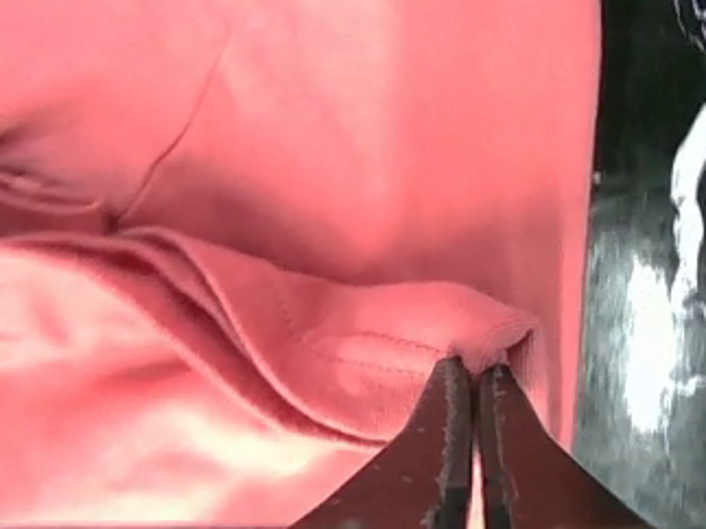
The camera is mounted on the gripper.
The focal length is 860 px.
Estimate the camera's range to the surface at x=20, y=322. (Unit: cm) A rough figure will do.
Roughly 21cm.
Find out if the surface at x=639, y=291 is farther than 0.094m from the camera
yes
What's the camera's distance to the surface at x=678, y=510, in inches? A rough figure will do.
8in, roughly.
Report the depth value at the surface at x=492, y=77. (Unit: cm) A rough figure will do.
That's 16cm.
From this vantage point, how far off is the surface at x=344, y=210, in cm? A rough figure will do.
Estimated at 18cm.
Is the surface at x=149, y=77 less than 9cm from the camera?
no
